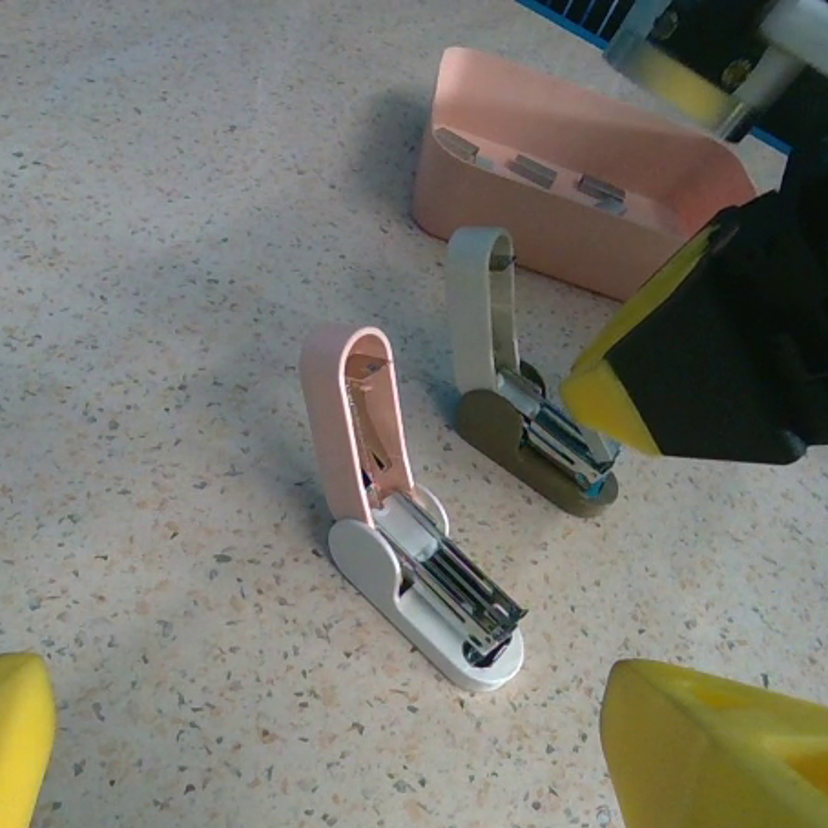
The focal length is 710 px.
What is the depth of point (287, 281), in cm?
29.7
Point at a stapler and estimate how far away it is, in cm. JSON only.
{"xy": [391, 546], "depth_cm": 20.2}
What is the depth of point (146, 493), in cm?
21.8
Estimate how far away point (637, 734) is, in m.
0.084
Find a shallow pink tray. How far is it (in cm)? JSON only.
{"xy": [511, 110], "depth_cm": 40.9}
